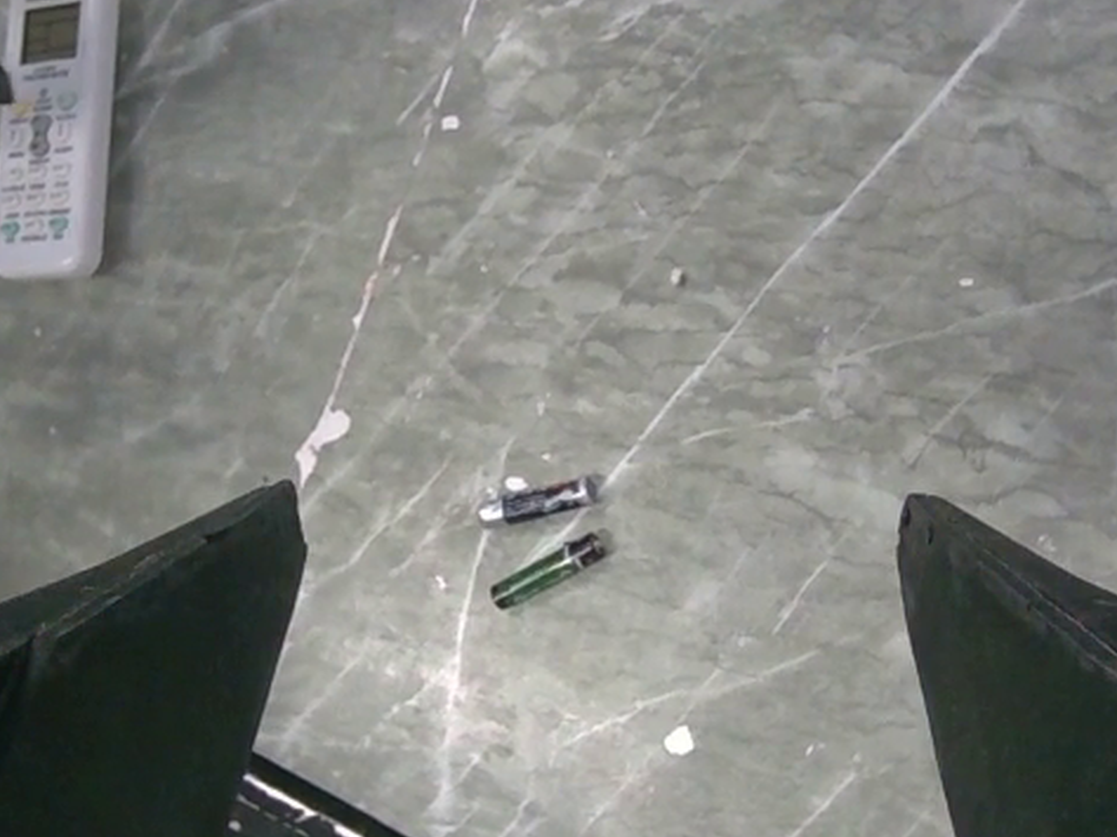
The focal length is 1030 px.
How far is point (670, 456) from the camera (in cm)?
35.9
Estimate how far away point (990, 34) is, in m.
0.345
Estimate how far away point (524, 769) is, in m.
0.362
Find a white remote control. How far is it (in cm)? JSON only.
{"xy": [50, 199], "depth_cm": 41.9}
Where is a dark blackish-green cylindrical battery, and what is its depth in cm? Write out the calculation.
Position in the image: (576, 552)
Endpoints: (492, 601), (605, 541)
Span in the image = sqrt((605 - 492)**2 + (601 - 541)**2) = 128 px
True span ~ 4.6 cm
Depth = focal length * true span / span in the image = 1030 * 4.6 / 128 = 37.0 cm
